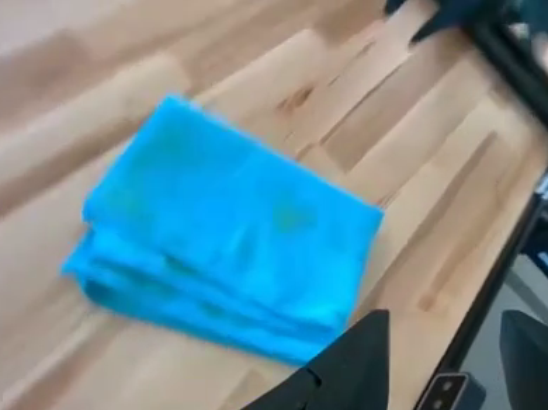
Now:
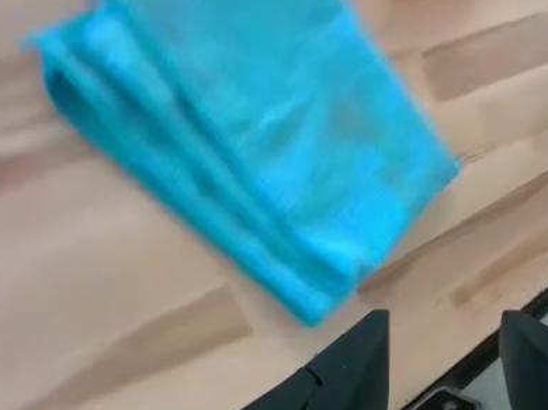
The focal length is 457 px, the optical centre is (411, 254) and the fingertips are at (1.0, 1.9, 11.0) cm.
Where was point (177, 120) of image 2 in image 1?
[174, 274]
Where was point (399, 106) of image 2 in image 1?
[320, 190]
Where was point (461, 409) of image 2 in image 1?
[455, 383]
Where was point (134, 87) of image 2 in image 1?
[138, 267]
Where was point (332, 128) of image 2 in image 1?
[277, 230]
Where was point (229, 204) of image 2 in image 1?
[230, 313]
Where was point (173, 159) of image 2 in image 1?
[181, 300]
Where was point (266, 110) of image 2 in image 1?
[229, 239]
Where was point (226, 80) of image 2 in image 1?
[193, 232]
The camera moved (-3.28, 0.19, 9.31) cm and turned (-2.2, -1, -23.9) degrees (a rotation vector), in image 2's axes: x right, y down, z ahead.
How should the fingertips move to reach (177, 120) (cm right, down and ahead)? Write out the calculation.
Match in image 1: (174, 274)
Lens distortion: small
Corrected for the turn = (174, 274) rotated by (2.2, 1, 23.9) degrees = (199, 161)
Shift in y = 161 - 120 = 41 px
Pixels from centre = 161 - 254 = -93 px
Depth = (focal length * move down - pixels from centre * move ahead) / shift = (457 * 0.19 - (-93) * 9.31) / 41 = (86.83 - (-865.83)) / 41 = 952.66 / 41 = 23.2 cm
Right of the camera = (x - centre x) * depth / focal length = (177 - 411) * 23.2 / 457 = -11.9 cm
Down from the camera = (y - centre y) * depth / focal length = (120 - 254) * 23.2 / 457 = -6.8 cm
From the fingertips = (right, down, depth) - fingertips = (-11.9, -6.8, 23.2) - (1.0, 1.9, 11.0) = (-12.9, -8.7, 12.2) cm
Is that point where the fingertips would close? no
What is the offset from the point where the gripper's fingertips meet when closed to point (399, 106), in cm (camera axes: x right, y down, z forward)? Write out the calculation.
Match in image 1: (320, 190)
Lens distortion: small
Corrected for the turn = (320, 190) rotated by (2.2, 1, 23.9) degrees = (365, 143)
Shift in y = 143 - 106 = 37 px
Pixels from centre = 143 - 254 = -111 px
Depth = (focal length * move down - pixels from centre * move ahead) / shift = (457 * 0.19 - (-111) * 9.31) / 37 = (86.83 - (-1033.41)) / 37 = 1120.24 / 37 = 30.3 cm
Right of the camera = (x - centre x) * depth / focal length = (399 - 411) * 30.3 / 457 = -0.8 cm
Down from the camera = (y - centre y) * depth / focal length = (106 - 254) * 30.3 / 457 = -9.8 cm
From the fingertips = (right, down, depth) - fingertips = (-0.8, -9.8, 30.3) - (1.0, 1.9, 11.0) = (-1.8, -11.7, 19.3) cm
Is that point where the fingertips would close? no
